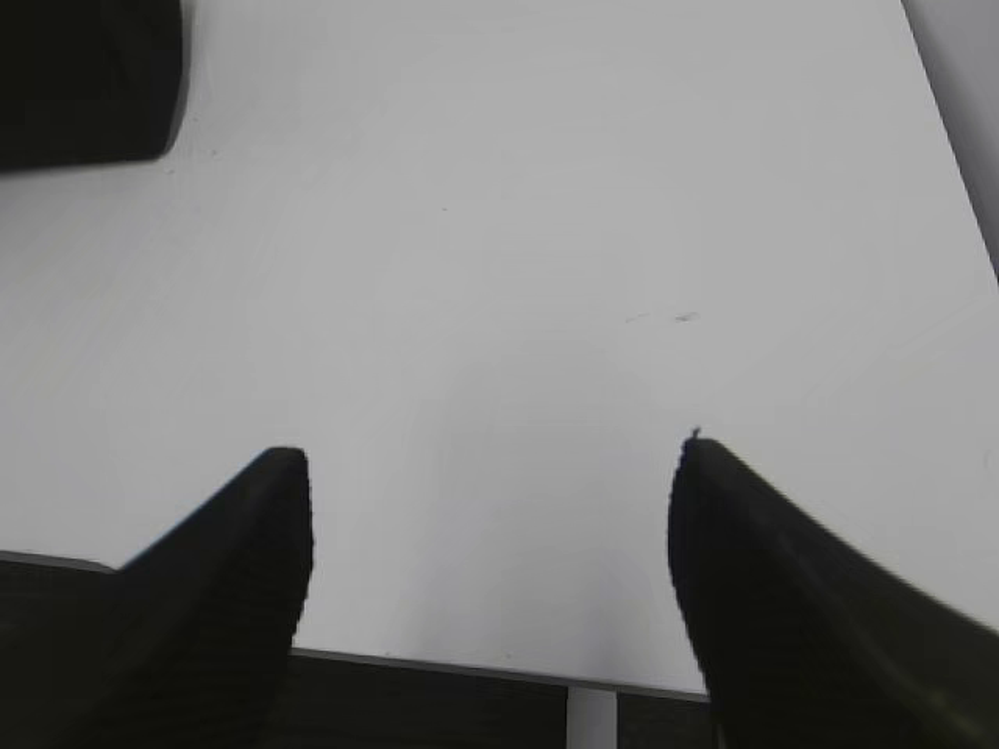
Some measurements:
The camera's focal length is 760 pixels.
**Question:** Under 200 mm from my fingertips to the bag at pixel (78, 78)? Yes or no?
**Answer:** no

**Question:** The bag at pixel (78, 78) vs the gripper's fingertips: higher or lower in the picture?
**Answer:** higher

